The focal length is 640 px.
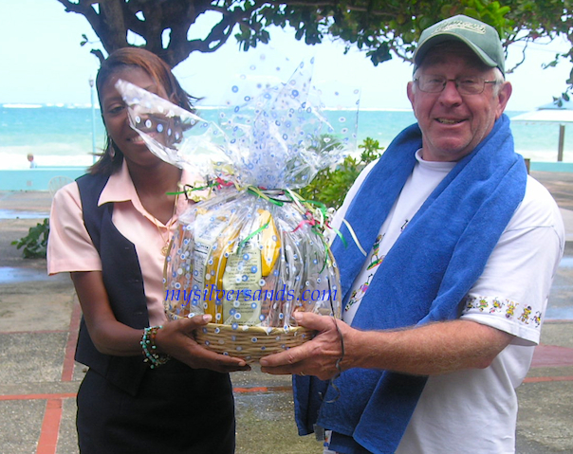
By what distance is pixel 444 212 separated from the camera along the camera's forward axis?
5.79 feet

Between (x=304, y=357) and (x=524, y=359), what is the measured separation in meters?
0.68

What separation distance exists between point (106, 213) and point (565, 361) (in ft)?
14.3

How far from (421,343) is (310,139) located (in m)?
0.62

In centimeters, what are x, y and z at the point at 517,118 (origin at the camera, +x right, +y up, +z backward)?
(683, 320, -1878)

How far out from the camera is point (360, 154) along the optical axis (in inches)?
200

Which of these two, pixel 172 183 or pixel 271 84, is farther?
pixel 172 183

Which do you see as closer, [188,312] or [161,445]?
[188,312]

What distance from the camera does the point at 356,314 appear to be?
74.4 inches

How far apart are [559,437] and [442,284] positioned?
2.78 meters

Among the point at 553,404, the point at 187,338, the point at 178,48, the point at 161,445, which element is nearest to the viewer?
the point at 187,338

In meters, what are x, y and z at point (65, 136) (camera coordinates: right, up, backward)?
(-17.31, 7.15, -49.84)

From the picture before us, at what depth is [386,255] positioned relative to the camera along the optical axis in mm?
1878

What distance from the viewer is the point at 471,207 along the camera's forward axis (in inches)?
68.1

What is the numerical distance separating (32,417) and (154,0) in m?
3.46

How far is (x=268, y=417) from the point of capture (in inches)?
158

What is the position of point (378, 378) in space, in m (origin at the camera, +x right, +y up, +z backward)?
(0.27, -0.44, -1.83)

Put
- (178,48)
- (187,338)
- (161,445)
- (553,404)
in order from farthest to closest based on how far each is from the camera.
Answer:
1. (178,48)
2. (553,404)
3. (161,445)
4. (187,338)

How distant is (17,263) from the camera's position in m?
7.91

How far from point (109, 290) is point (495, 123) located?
1.25m

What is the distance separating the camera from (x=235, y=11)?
5672mm

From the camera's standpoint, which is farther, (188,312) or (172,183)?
(172,183)

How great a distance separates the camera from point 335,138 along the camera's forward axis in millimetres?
1869
